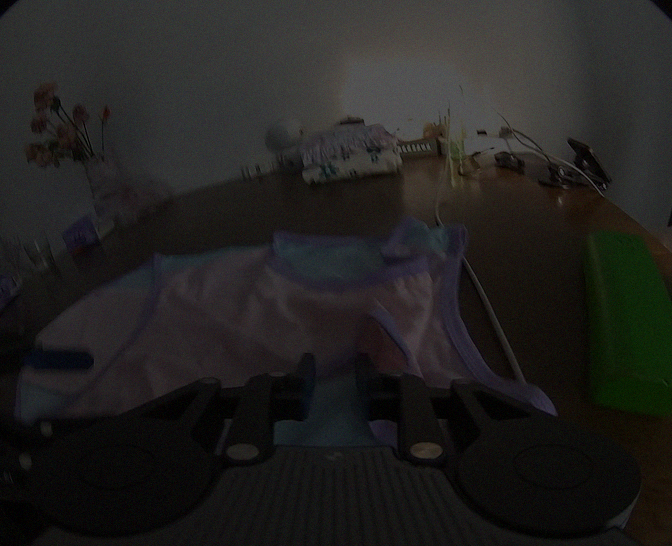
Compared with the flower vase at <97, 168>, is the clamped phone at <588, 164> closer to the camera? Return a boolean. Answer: True
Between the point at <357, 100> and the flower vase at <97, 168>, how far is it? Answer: Approx. 85.4 centimetres.
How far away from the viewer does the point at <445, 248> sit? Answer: Approx. 23.9 centimetres.
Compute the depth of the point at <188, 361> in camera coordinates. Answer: Approx. 20.0 centimetres.
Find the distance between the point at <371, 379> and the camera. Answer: Approx. 10.3 centimetres.
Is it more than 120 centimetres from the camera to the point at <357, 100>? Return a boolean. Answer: False
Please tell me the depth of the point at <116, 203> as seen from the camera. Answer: Approx. 72.3 centimetres.
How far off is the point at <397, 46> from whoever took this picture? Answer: Approx. 56.3 centimetres.
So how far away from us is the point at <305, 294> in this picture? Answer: Approx. 23.5 centimetres.
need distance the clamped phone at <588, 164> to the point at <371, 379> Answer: Approx. 48.2 centimetres.
